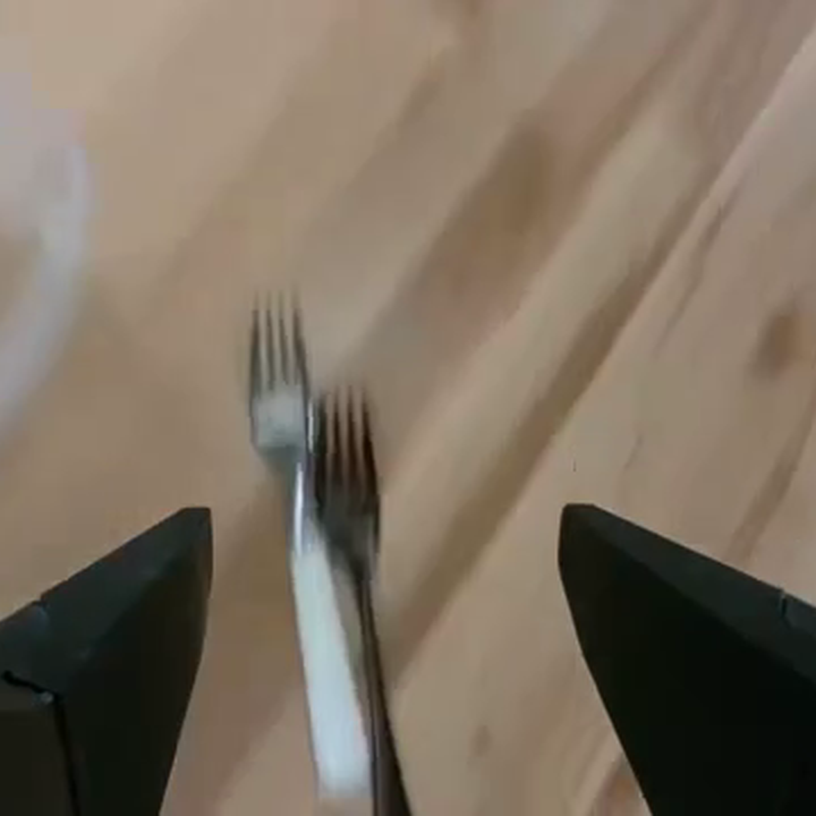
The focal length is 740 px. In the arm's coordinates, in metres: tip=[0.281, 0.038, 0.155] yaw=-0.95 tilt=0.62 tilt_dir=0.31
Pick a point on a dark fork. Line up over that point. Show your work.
Dark fork: pixel (350, 495)
Going straight down, the gripper lands at: (259, 572)
Error right in the image: about 0.033 m
Error up in the image: about 0.029 m
Image right, in the arm's axes = (cos(yaw), sin(yaw)) = (cos(-0.95), sin(-0.95)) = (0.582, -0.813)
Image up, in the arm's axes = (-sin(yaw), cos(yaw)) = (0.813, 0.582)
Move = error right * image right + error up * image up = 0.033 * (0.582, -0.813) + 0.029 * (0.813, 0.582) = (0.043, -0.010) m
Goal = tip + move = (0.281, 0.038) + (0.043, -0.010) = (0.324, 0.028) m
Distance to move = sqrt(0.043^2 + (-0.010)^2) = 0.044 m
Lined up to begin with (within 0.02 m)? 0.044 >= 0.02, so no
